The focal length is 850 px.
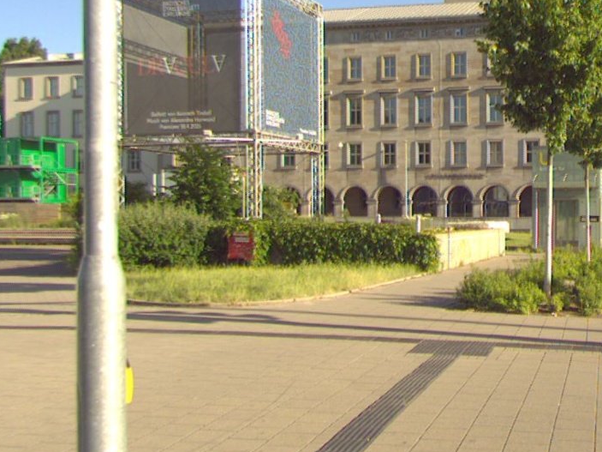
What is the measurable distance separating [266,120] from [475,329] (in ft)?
57.7

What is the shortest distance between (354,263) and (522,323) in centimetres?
1028

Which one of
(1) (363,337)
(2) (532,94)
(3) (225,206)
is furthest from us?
(3) (225,206)

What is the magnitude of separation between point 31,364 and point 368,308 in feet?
16.8

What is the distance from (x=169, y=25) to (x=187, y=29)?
0.67 m

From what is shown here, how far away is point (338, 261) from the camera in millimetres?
21351

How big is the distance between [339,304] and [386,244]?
7.74m

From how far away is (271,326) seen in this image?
1133cm

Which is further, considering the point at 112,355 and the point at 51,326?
the point at 51,326

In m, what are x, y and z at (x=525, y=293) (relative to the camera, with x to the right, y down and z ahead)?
(3.39, 0.99, 12.60)

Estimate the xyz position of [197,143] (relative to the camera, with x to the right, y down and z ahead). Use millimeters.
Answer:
(-3179, -2540, 28405)

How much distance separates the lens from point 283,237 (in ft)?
72.2

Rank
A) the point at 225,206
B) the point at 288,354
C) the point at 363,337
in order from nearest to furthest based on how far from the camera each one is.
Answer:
the point at 288,354 → the point at 363,337 → the point at 225,206

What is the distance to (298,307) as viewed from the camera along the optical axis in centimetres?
1308

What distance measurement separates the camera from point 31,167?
277 ft

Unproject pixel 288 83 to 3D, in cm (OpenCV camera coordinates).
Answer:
(-36, -451, 2870)

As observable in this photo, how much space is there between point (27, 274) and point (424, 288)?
40.2ft

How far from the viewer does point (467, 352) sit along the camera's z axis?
9.03 m

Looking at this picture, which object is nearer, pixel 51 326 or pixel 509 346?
pixel 509 346

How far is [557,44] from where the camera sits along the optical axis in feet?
41.4

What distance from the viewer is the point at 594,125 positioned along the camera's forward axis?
19428mm

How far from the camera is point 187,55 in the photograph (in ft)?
90.9

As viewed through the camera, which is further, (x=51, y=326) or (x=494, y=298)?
(x=494, y=298)
